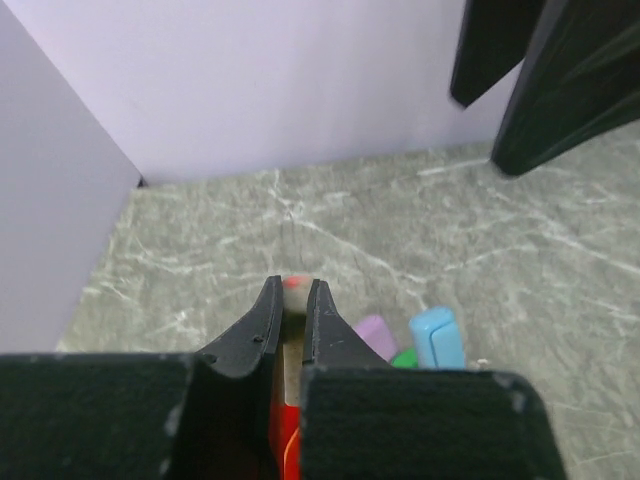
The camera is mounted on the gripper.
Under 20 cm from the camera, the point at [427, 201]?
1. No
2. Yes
1
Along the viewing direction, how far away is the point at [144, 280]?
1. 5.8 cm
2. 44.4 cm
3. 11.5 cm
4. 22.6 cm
2
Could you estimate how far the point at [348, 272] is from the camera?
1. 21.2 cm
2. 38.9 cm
2
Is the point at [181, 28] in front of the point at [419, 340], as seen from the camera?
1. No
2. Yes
1
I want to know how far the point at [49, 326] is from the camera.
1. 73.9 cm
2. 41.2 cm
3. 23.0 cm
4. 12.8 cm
2
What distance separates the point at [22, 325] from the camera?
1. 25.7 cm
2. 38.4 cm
2
